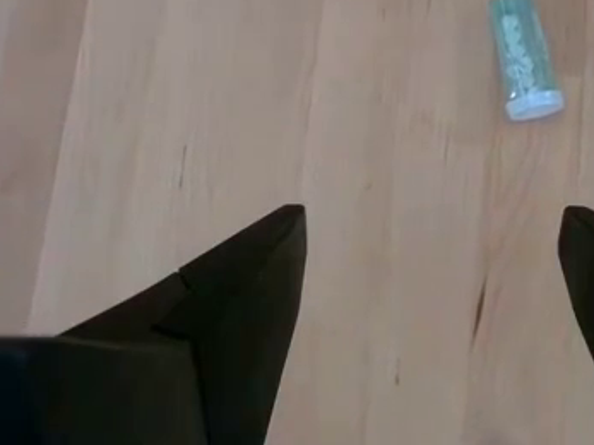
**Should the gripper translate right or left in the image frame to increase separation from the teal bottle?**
left

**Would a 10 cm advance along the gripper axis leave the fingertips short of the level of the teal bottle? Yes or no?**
Yes

